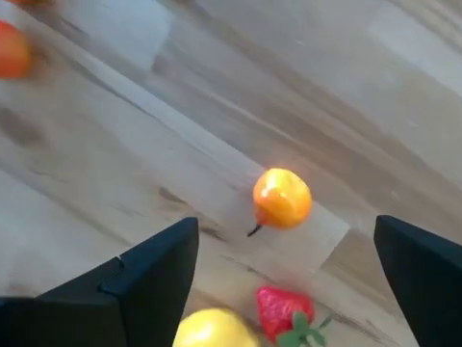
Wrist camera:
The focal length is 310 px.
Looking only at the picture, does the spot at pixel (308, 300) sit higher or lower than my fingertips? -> lower
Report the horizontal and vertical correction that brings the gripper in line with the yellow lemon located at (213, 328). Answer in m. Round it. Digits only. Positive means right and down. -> [-0.04, +0.08]
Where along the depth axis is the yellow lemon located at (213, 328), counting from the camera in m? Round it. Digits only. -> 0.17
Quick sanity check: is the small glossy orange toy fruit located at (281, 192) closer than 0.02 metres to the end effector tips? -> no
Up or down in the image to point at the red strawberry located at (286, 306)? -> down
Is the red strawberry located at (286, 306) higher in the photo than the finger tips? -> no
